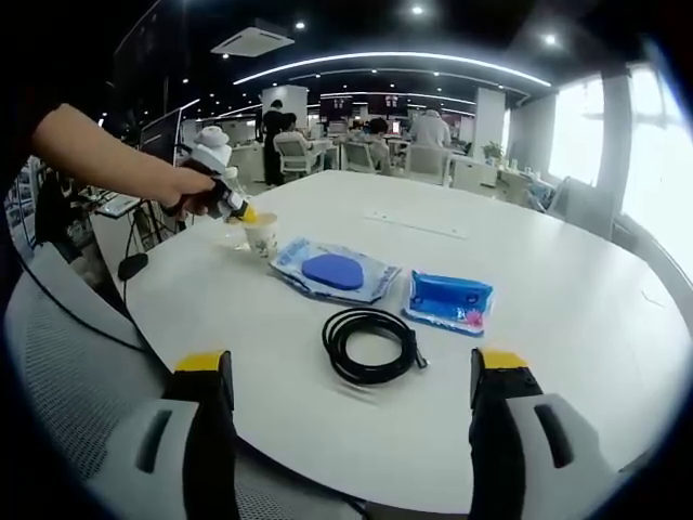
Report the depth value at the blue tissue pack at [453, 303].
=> 31.9 centimeters
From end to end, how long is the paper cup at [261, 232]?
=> 8.5 centimeters
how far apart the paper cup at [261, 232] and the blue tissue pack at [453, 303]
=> 35.0 centimeters
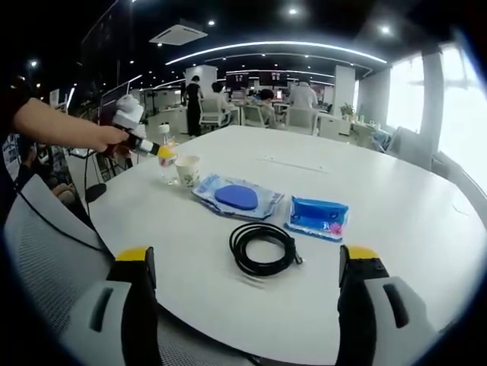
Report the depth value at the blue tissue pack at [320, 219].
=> 31.5 centimeters
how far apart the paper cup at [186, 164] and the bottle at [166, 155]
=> 6.3 centimeters
